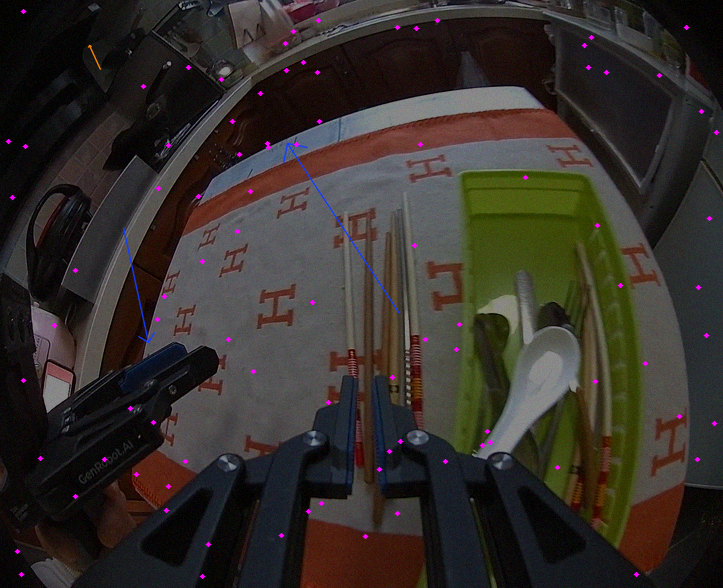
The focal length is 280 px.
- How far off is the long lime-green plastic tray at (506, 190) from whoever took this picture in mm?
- approx. 190 mm
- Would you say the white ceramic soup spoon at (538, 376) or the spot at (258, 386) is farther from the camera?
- the spot at (258, 386)
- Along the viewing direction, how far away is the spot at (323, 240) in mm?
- approx. 280 mm
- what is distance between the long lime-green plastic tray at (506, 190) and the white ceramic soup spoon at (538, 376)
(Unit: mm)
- approx. 148 mm
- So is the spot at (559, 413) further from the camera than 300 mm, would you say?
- nope
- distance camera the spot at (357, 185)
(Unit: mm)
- approx. 297 mm
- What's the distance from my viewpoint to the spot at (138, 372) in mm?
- approx. 139 mm
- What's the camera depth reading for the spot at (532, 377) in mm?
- approx. 147 mm
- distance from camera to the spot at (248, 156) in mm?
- approx. 732 mm
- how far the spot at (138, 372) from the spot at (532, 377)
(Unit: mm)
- approx. 260 mm
